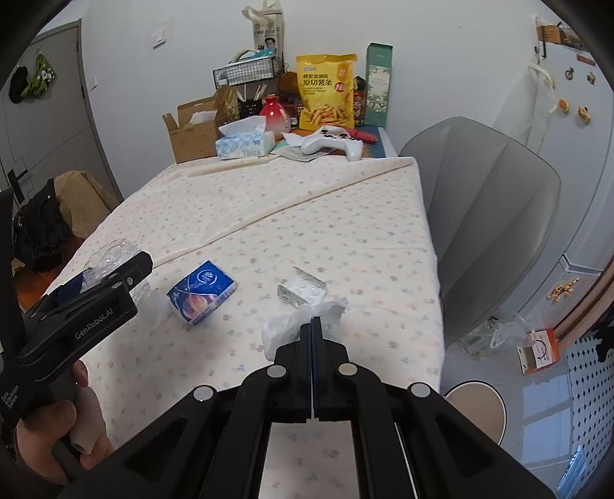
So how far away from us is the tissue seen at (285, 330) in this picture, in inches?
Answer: The camera is 4.9 in from the tissue seen at (285, 330).
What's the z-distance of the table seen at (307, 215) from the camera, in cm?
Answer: 37.0 cm.
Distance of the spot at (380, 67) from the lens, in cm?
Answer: 61.0 cm or so.
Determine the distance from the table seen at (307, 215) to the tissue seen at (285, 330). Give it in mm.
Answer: Around 269 mm, point to point.
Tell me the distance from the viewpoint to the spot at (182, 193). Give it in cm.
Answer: Close to 45.1 cm.
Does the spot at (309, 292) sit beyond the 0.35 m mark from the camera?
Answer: No.
